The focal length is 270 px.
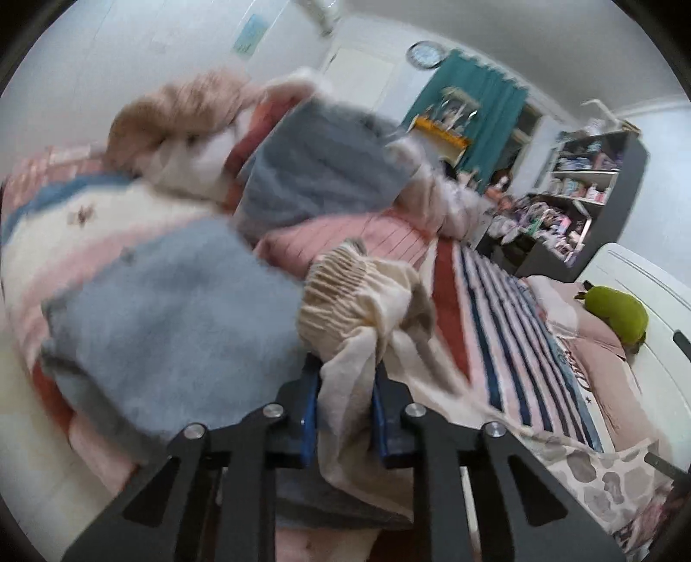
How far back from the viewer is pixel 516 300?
33.97 inches

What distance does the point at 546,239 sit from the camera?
1.337m

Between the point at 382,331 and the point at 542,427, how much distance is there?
1.227 feet

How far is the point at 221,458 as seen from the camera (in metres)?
0.061

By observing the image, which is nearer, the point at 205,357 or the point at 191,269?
the point at 205,357

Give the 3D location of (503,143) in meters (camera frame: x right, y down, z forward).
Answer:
(1.791, -1.638, 2.210)

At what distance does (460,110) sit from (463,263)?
7.654 feet

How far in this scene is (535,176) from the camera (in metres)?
2.289

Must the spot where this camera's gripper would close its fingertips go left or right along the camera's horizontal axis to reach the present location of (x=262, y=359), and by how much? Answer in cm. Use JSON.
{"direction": "left", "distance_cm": 4.7}

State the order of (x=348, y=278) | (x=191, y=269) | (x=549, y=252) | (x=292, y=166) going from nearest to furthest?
(x=348, y=278) → (x=191, y=269) → (x=292, y=166) → (x=549, y=252)

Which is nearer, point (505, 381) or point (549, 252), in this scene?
point (505, 381)

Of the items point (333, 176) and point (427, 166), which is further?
point (427, 166)

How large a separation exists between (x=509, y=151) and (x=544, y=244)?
1885 mm

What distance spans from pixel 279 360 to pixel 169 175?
0.364 m

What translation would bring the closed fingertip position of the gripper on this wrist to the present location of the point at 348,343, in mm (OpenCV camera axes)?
(2, -15, -29)

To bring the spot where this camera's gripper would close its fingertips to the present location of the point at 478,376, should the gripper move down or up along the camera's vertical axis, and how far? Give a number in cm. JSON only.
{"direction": "down", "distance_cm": 8.0}

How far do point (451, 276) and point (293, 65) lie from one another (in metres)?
2.995

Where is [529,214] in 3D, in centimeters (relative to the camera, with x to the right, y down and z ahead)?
(185.9, -76.2, 208.5)

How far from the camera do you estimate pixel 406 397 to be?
87 millimetres

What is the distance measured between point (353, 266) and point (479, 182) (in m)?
3.010

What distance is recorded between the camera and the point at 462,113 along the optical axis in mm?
2136

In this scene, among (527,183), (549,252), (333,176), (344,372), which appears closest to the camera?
(344,372)

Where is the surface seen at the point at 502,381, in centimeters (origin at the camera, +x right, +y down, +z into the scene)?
(23.7, 13.5, 32.6)

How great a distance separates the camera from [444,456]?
0.181 feet

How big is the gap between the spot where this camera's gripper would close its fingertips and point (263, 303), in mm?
81

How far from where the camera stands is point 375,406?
0.086 m

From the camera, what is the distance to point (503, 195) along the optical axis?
2502mm
